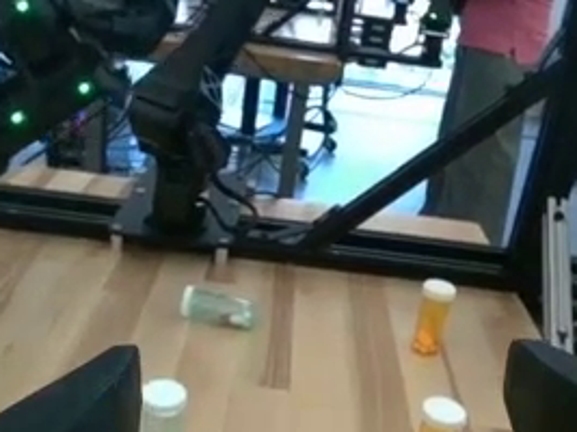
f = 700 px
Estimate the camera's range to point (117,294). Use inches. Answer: 24.7 in
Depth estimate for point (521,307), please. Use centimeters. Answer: 71.6 cm
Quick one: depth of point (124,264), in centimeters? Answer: 68.2 cm
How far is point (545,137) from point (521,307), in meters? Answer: 0.172 m
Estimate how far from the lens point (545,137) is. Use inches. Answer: 26.8 in
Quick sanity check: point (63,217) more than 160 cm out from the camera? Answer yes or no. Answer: no
